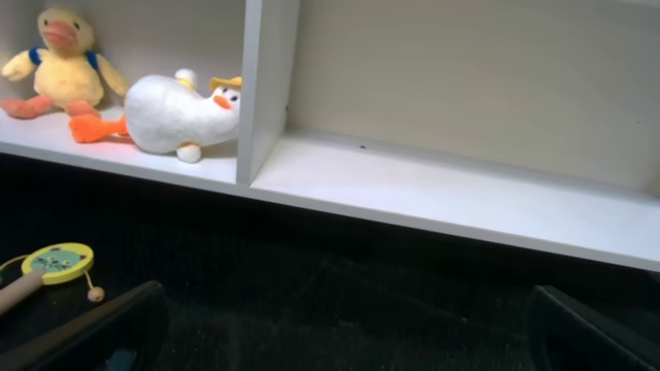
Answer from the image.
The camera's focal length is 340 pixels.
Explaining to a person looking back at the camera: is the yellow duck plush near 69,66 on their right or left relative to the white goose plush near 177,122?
right
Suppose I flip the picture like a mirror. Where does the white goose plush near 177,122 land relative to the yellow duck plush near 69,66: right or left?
left
